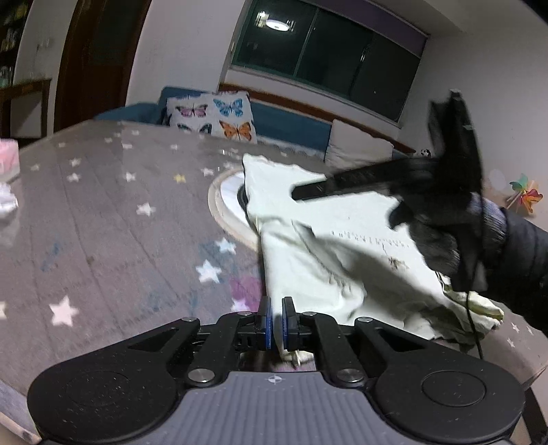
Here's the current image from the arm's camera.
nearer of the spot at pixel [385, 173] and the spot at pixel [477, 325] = spot at pixel [385, 173]
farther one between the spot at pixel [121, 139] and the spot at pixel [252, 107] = spot at pixel [252, 107]
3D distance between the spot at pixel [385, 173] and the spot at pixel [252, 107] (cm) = 186.4
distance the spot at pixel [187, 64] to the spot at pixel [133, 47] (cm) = 56.6
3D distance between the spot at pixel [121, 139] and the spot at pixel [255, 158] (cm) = 30.5
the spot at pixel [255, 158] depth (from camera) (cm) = 52.0
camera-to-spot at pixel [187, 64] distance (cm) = 172.8
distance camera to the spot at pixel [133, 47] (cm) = 154.1
